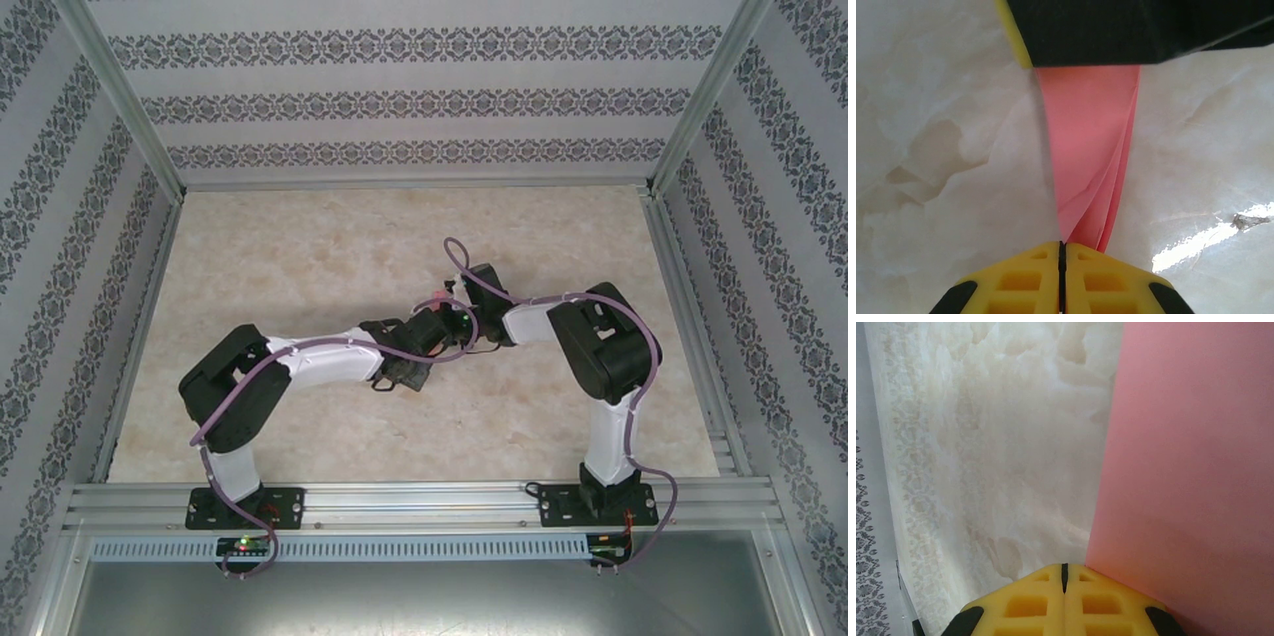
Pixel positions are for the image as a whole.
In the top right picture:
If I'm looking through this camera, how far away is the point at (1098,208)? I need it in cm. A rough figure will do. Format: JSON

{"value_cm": 10}

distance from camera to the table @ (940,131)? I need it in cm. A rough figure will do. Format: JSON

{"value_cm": 11}

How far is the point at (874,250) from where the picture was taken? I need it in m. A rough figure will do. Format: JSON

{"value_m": 0.11}

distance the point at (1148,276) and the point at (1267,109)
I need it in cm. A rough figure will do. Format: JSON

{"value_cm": 8}

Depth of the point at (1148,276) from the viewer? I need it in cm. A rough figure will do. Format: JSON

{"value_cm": 7}

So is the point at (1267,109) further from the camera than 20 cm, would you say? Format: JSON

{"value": false}

